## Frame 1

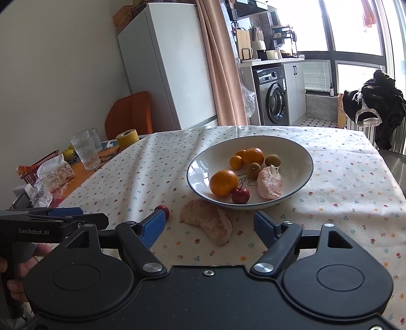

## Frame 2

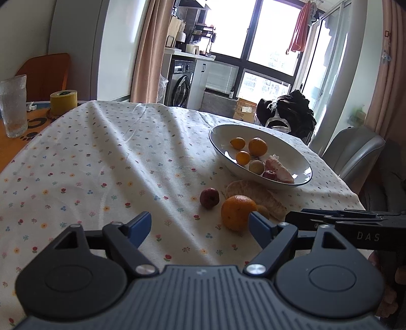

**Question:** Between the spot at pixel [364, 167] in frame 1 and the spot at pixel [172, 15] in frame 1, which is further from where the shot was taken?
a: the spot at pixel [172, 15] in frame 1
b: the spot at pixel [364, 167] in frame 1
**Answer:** a

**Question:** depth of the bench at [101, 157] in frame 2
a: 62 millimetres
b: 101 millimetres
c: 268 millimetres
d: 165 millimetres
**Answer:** c

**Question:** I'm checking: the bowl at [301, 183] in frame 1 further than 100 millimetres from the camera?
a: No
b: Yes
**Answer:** b

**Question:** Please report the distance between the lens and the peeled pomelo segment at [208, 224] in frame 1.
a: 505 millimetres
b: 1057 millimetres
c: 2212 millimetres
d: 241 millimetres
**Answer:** d

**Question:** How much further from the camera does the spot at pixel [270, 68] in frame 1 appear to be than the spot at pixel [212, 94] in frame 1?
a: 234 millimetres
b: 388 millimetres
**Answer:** b

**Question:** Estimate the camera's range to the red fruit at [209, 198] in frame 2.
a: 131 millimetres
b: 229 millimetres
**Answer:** b

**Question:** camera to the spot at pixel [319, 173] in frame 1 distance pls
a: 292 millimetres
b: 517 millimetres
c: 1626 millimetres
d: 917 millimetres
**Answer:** a

